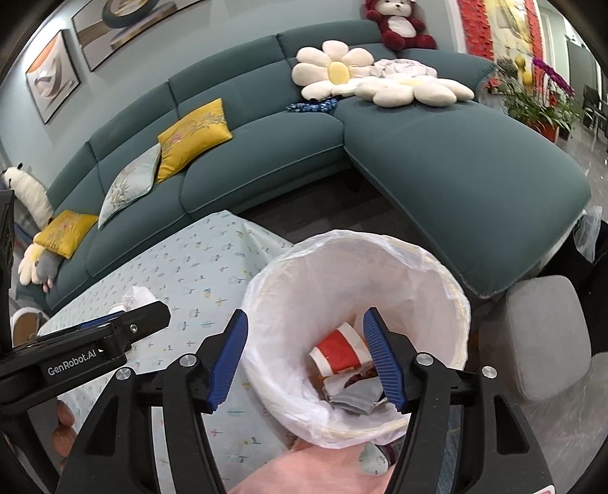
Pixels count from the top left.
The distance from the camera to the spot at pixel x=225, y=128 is 91.4 cm.
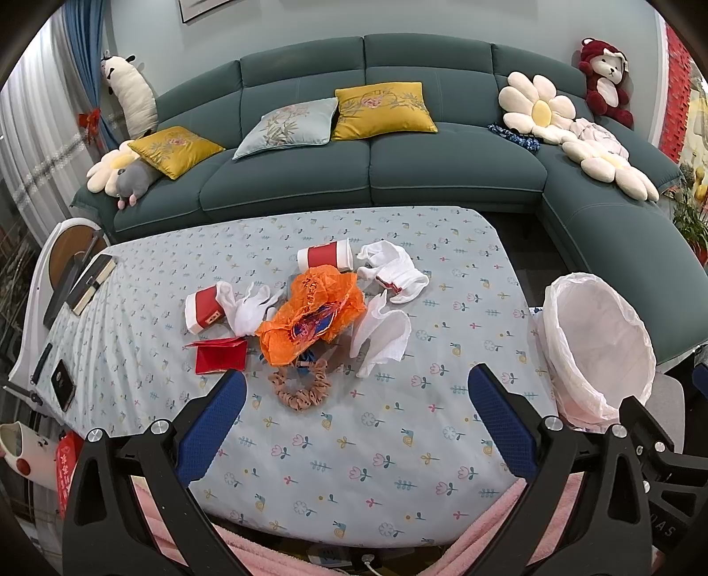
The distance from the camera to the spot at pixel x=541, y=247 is 104.1 cm.
